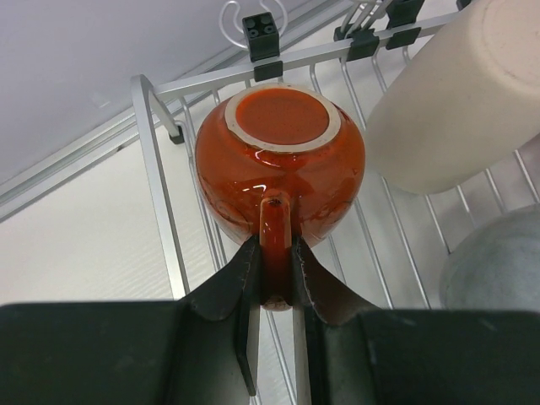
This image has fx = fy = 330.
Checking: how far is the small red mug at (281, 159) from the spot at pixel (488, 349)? Around 11.0 cm.
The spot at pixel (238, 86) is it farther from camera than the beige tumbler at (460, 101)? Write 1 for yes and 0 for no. 1
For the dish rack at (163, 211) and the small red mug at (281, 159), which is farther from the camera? The dish rack.
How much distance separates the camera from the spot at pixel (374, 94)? Around 28.4 cm.
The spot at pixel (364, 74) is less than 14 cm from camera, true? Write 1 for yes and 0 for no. 0
